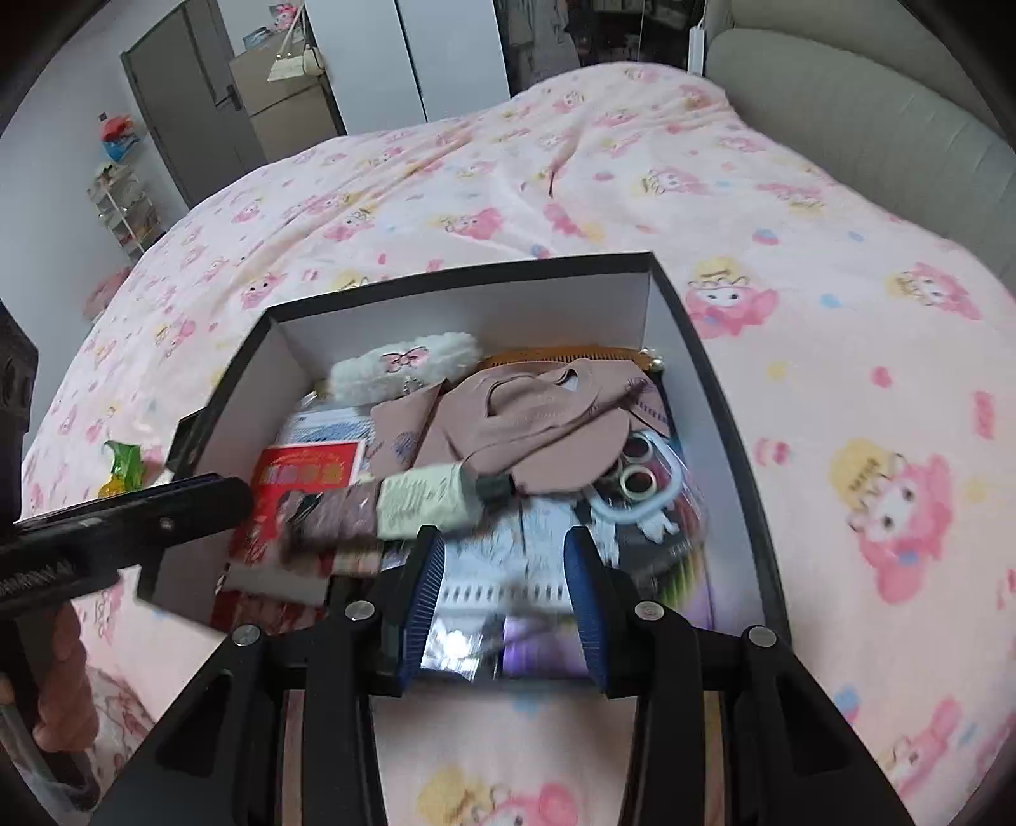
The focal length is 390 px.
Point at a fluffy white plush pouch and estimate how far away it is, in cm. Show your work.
Position in the image: (406, 368)
Edges: (324, 391), (478, 345)
Size in pixels = sqrt((478 - 324)^2 + (391 - 345)^2) = 161 px
Real size: about 11.0 cm
Distance = focal length * real size / size in pixels = 390 * 11.0 / 161 = 26.6 cm
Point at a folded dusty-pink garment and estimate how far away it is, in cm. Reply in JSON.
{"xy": [540, 419], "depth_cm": 20.8}
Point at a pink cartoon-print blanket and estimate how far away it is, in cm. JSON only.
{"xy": [826, 317], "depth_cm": 20.6}
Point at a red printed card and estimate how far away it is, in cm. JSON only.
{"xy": [304, 470], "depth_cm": 24.1}
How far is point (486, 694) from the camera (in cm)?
18.4
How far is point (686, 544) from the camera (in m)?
0.17
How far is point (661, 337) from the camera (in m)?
0.23
